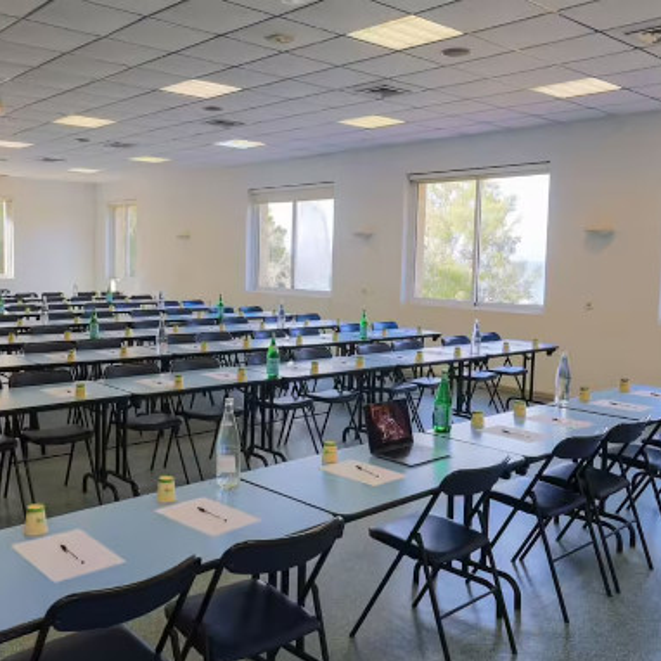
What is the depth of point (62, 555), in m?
2.38
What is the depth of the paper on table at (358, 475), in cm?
329.5
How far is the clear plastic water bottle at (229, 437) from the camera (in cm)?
305.5
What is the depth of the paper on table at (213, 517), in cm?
273.4
